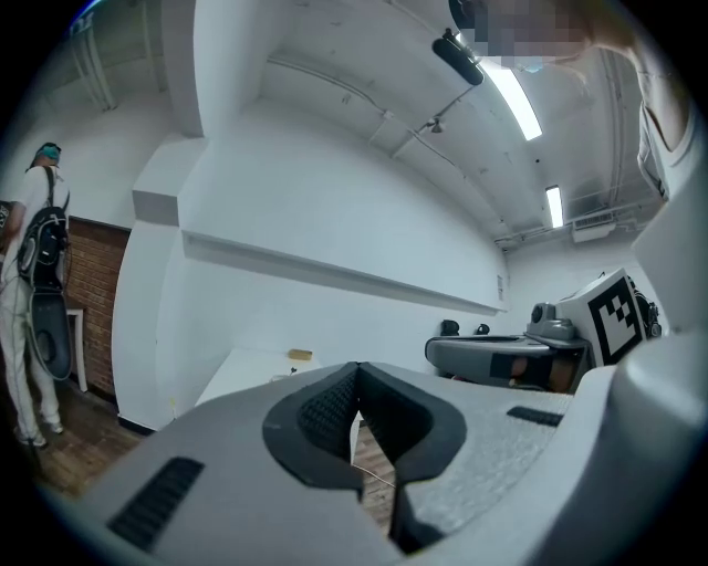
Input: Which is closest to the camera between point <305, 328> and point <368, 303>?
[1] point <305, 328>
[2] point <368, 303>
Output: 1
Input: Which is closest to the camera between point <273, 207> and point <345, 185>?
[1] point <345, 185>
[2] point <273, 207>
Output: 2
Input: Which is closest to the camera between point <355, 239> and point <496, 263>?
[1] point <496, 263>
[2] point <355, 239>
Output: 2
